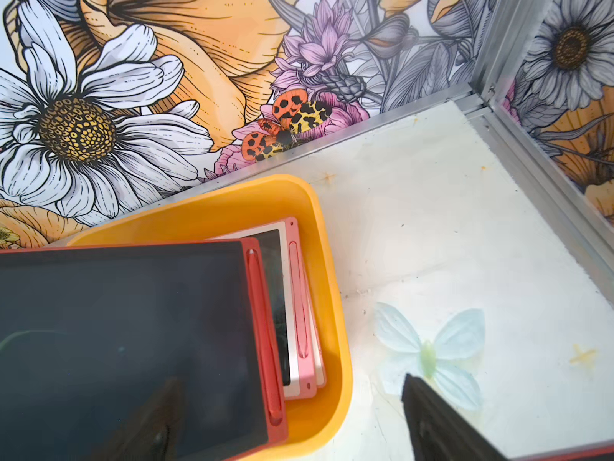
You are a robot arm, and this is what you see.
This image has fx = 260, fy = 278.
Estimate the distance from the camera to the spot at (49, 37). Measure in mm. 255 mm
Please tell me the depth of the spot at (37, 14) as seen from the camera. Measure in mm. 240 mm
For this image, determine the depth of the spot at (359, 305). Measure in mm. 290 mm
